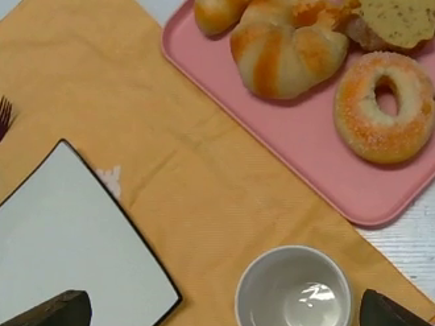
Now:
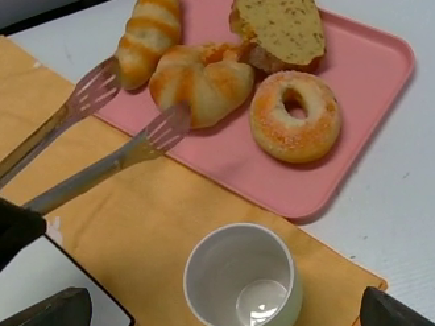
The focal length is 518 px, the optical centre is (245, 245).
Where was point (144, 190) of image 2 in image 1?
[209, 156]
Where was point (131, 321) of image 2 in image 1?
[178, 297]
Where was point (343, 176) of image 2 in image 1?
[423, 186]
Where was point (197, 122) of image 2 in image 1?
[276, 93]
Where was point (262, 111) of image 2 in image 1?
[350, 99]
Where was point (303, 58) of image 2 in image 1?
[408, 39]
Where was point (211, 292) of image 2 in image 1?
[261, 298]
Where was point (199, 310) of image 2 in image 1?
[247, 325]
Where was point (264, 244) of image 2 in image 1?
[324, 267]
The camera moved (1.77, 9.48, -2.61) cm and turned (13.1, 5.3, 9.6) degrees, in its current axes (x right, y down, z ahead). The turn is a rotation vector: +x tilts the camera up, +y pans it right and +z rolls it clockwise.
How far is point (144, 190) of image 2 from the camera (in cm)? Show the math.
Same point in image 1: (209, 156)
Lens distortion: small
Corrected for the turn = (209, 156) rotated by (-13.1, -5.3, -9.6) degrees = (157, 286)
Parallax in y = 286 - 190 = 96 px
Pixels from centre = 286 - 245 = 41 px
Depth = (focal length * move down - pixels from centre * move ahead) / parallax = (518 * 9.48 - 41 * (-2.61)) / 96 = (4910.64 - (-107.01)) / 96 = 5017.65 / 96 = 52.3 cm
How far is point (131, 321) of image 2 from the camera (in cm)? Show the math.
Same point in image 1: (178, 297)
Lens distortion: small
Corrected for the turn = (178, 297) rotated by (-13.1, -5.3, -9.6) degrees = (144, 439)
Parallax in y = 439 - 321 = 118 px
Pixels from centre = 439 - 245 = 194 px
Depth = (focal length * move down - pixels from centre * move ahead) / parallax = (518 * 9.48 - 194 * (-2.61)) / 118 = (4910.64 - (-506.34)) / 118 = 5416.98 / 118 = 45.9 cm
